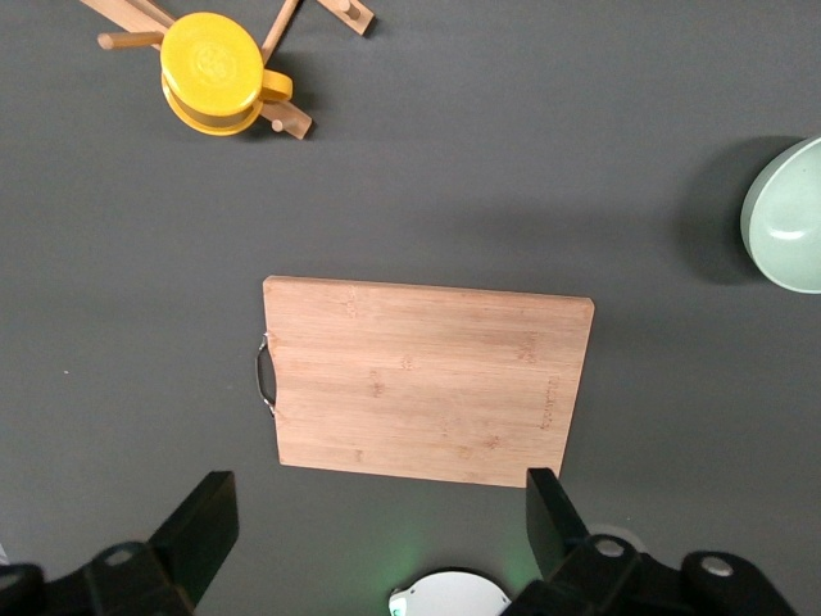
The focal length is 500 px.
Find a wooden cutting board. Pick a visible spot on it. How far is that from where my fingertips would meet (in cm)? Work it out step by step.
Where the fingertips would meet: at (383, 501), depth ≈ 16.4 cm
Wooden cutting board: at (406, 381), depth ≈ 53.2 cm
Ahead = object depth − fingertip depth = 53.2 − 16.4 = 36.8 cm
Right of the fingertips ≈ 0.1 cm
Down from the fingertips ≈ 1.1 cm
Straight-line distance = √(ahead² + right² + down²) = √(36.8² + 0.1² + 1.1²) = 36.8 cm
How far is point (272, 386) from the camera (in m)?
0.562
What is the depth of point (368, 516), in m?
0.632
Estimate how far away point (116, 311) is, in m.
0.543
